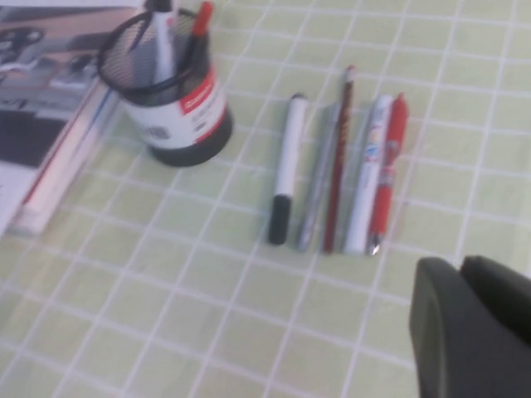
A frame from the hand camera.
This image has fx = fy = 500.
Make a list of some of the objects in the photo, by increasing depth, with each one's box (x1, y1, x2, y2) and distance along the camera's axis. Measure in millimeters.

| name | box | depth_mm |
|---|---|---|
| white marker | [153, 0, 176, 84] | 369 |
| white marker | [344, 95, 393, 254] | 370 |
| red marker | [179, 1, 214, 71] | 371 |
| silver pen | [298, 103, 340, 252] | 387 |
| black mesh pen holder | [98, 9, 233, 167] | 403 |
| red pen | [368, 94, 409, 255] | 418 |
| white marker | [269, 94, 308, 245] | 434 |
| book | [0, 7, 135, 236] | 451 |
| dark red pencil | [324, 66, 355, 254] | 454 |

